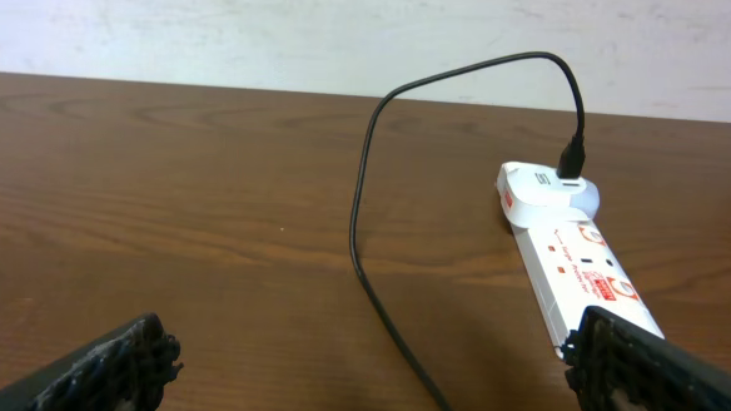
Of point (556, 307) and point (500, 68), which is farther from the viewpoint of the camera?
point (500, 68)

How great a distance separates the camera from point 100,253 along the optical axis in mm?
312

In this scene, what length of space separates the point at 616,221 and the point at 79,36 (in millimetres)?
704

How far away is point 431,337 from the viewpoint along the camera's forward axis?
263 millimetres

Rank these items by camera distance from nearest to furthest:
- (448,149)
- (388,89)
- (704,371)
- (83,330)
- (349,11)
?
(704,371) → (83,330) → (448,149) → (349,11) → (388,89)

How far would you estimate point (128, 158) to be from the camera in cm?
42.5

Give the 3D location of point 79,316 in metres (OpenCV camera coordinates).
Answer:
(-0.188, 0.073, 0.265)

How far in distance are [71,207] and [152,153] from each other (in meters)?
0.101

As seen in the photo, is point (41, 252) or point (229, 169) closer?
point (41, 252)

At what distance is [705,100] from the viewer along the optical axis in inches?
21.95

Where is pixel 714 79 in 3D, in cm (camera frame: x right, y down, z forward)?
(46.6, -16.9, 53.9)

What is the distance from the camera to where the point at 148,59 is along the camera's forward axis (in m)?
0.573

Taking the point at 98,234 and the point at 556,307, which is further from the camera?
the point at 98,234

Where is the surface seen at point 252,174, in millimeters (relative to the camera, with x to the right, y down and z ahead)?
(-114, -31, 408)

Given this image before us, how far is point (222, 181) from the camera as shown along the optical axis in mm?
398

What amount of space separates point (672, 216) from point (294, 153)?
37.9 cm

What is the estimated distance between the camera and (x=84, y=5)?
53.4 cm

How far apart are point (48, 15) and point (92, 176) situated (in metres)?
0.318

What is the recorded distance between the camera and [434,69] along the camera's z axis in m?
0.560

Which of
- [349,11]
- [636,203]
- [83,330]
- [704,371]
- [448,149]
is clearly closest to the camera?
[704,371]

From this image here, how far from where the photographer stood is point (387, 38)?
540 mm

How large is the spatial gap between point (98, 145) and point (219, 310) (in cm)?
29.2

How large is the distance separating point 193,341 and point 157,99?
0.410 meters
